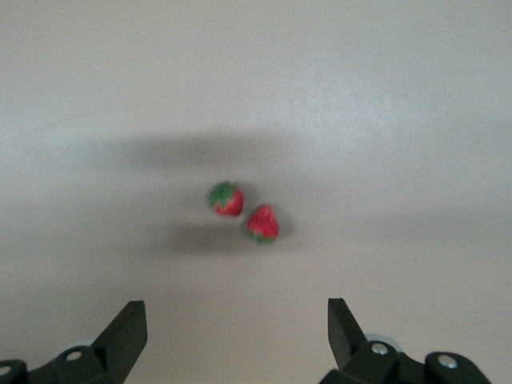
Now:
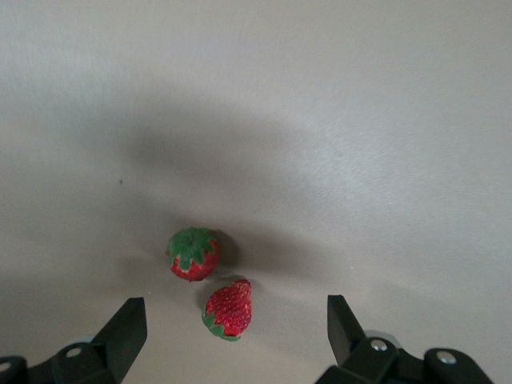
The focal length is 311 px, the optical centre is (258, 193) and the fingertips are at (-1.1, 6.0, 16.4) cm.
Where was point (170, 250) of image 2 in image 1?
[210, 202]
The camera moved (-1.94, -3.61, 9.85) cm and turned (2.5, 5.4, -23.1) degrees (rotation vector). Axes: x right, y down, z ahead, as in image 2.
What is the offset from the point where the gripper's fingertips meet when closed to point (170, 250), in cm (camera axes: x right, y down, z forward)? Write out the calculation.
Same point in image 1: (210, 202)
Lens distortion: small
With the camera's turn undone = (210, 202) rotated by (-2.5, -5.4, 23.1) degrees = (178, 190)
Disparity in y = 190 − 250 = -60 px
Pixels from centre = 190 − 193 = -3 px
Depth = (focal length × move down − pixels from centre × move ahead) ÷ disparity = (311 × (-3.61) − (-3) × 9.85) ÷ (-60) = (-1122.71 − (-29.55)) ÷ (-60) = -1093.16 ÷ (-60) = 18.2 cm
Right of the camera = (x − centre x) × depth ÷ focal length = (170 − 258) × 18.2 ÷ 311 = -5.1 cm
Down from the camera = (y − centre y) × depth ÷ focal length = (250 − 193) × 18.2 ÷ 311 = 3.3 cm
Offset = (right, down, depth) − fingertips = (-5.1, 3.3, 18.2) − (-1.1, 6.0, 16.4) = (-4.0, -2.7, 1.8) cm
Would the fingertips close on that exact spot? no
